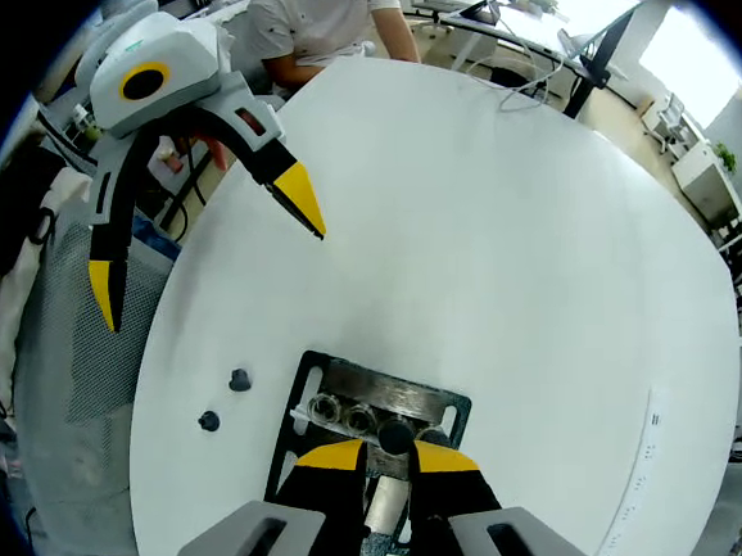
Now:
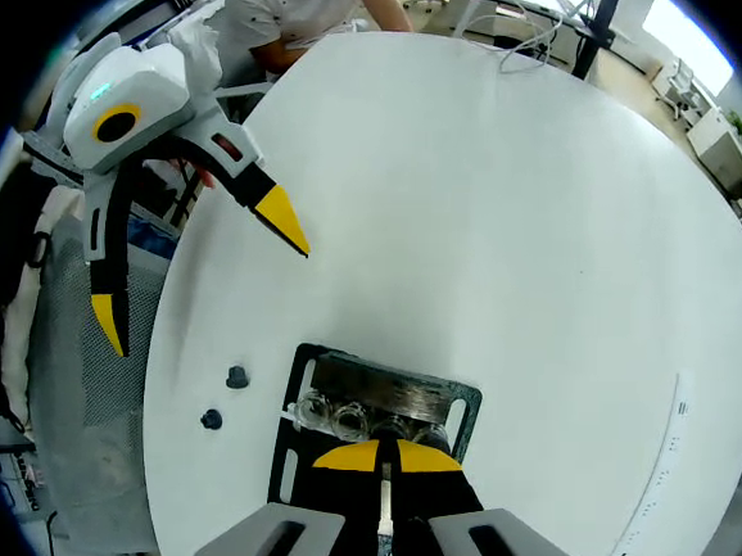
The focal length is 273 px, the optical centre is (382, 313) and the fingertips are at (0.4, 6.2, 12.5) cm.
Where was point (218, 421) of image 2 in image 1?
[215, 422]
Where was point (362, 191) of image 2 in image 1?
[368, 208]
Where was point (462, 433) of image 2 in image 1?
[454, 436]
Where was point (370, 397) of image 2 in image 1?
[376, 398]
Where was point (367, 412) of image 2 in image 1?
[374, 412]
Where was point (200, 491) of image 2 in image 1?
[191, 493]
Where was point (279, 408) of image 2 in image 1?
[281, 411]
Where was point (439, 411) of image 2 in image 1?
[437, 412]
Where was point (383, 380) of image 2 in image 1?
[387, 384]
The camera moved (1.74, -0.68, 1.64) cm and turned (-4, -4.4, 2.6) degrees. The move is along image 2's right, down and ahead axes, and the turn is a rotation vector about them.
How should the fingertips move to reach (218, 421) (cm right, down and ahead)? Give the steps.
In image 1: (215, 422)
Lens distortion: too large to triangulate
Estimated depth ≈ 18.9 cm
Right of the camera ≈ -14.0 cm
Down from the camera ≈ 9.2 cm
Offset = (right, down, depth) − fingertips = (-14.0, 9.2, 18.9) − (0.4, 6.2, 12.5) = (-14.4, 3.0, 6.4) cm
Would closing now pinch that exact spot? no
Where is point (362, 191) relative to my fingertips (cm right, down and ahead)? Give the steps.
In image 1: (368, 208)
Lens distortion: small
Without the rotation = (368, 208) rotated by (4, 4.4, -2.6) degrees = (384, 186)
Shift in x = 384 − 362 = 22 px
Pixels from centre = 384 − 382 = 2 px
Depth = (focal length × move right − pixels from centre × move ahead) / shift = (273 × 1.74 − 2 × 1.64) / 22 = (475.02 − 3.28) / 22 = 471.74 / 22 = 21.4 cm
Right of the camera ≈ -1.7 cm
Down from the camera ≈ -10.3 cm
Offset = (right, down, depth) − fingertips = (-1.7, -10.3, 21.4) − (0.4, 6.2, 12.5) = (-2.1, -16.5, 8.9) cm
Would closing now pinch that exact spot? no
